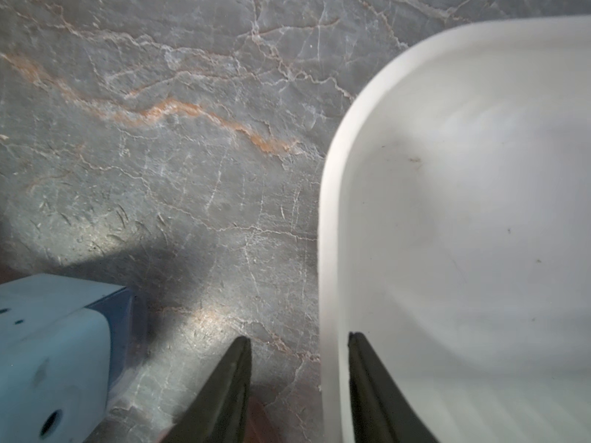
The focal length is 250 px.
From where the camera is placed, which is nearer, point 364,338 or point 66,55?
point 364,338

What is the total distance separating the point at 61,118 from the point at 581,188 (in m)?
0.288

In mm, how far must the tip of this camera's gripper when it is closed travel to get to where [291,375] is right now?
66

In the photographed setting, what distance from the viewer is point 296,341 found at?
14.8 cm

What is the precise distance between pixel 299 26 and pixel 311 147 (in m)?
0.059

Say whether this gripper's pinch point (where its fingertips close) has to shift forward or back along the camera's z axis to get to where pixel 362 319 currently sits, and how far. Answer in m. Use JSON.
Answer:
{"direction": "forward", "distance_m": 0.047}

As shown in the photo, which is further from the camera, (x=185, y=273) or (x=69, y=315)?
(x=185, y=273)

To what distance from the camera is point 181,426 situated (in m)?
0.062

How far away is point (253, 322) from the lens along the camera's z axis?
0.485ft

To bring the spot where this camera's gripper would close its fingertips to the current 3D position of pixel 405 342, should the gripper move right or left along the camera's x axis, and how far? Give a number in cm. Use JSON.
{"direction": "right", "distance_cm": 6.2}

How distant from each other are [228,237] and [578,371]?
0.700 feet

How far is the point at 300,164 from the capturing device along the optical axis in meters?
0.135

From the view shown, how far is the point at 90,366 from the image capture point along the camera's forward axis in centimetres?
10.7

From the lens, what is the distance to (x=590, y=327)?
5.48 inches

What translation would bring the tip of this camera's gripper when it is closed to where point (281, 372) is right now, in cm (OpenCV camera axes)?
(-1.0, 3.6, 5.4)

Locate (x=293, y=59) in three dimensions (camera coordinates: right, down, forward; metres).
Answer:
(-0.001, -0.080, 0.129)

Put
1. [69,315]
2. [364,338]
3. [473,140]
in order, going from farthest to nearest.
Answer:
[473,140]
[69,315]
[364,338]

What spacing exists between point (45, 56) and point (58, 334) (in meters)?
0.139

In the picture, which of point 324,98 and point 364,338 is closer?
point 364,338

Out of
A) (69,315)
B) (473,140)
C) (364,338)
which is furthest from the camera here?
(473,140)

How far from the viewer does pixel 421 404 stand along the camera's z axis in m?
0.146

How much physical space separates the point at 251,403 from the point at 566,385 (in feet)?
0.602

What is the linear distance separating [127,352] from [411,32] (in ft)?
0.766

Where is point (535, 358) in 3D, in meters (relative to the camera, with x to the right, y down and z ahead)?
(0.138, 0.073, 0.143)

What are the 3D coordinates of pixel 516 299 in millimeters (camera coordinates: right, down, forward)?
(124, 41, 139)

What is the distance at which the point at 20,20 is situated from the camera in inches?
5.28

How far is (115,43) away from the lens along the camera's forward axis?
0.435ft
